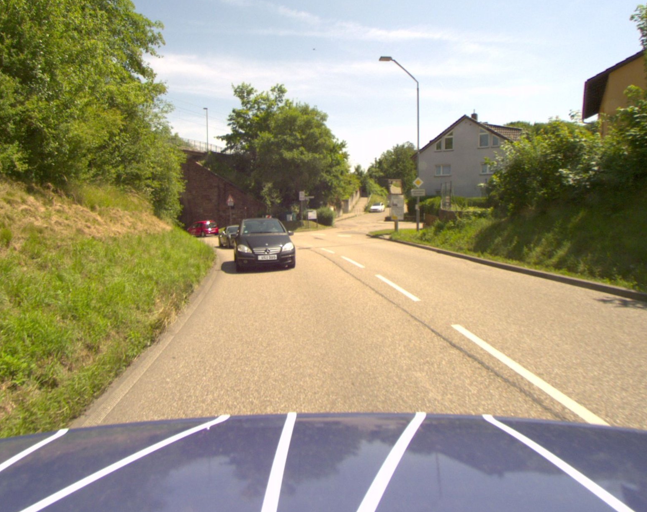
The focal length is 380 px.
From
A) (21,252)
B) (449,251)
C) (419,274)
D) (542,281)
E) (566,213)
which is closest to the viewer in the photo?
(21,252)

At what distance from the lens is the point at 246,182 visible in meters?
42.2

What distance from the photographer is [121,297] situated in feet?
17.5

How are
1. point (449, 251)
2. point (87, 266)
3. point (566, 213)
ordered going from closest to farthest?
point (87, 266)
point (566, 213)
point (449, 251)

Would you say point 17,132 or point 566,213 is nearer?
point 17,132

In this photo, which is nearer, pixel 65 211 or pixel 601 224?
pixel 65 211

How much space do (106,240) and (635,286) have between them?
418 inches

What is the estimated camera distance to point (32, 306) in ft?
13.4

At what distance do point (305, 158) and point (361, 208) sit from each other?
3484 cm

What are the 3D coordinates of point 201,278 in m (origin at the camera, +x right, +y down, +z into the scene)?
(-3.25, 0.56, 9.84)

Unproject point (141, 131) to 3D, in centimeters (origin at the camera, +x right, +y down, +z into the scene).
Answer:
(-731, -494, 1424)

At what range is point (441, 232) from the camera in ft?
55.6

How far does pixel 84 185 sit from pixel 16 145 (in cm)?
363

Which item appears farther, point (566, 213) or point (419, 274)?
point (566, 213)

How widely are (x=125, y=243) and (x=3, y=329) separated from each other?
4.93m

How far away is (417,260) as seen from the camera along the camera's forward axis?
1269cm

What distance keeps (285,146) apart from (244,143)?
15.2 meters

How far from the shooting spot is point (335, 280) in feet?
31.0

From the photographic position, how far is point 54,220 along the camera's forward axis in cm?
680

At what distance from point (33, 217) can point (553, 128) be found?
45.0 feet

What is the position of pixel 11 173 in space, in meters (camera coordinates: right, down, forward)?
(-5.42, -1.41, 6.05)

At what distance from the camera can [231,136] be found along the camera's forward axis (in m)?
41.7

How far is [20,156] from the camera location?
694 cm
